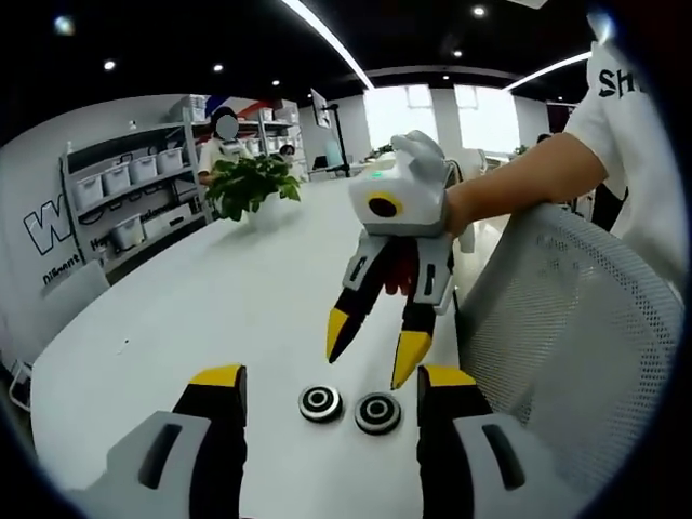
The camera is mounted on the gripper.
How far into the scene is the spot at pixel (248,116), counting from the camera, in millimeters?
3128 mm

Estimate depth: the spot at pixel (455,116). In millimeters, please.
4251 mm

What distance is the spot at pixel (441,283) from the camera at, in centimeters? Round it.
16 cm

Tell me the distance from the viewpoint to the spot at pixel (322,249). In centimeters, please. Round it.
56 cm

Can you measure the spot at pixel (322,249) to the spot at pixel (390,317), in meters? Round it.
0.30 m

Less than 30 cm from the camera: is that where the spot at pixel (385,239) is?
yes

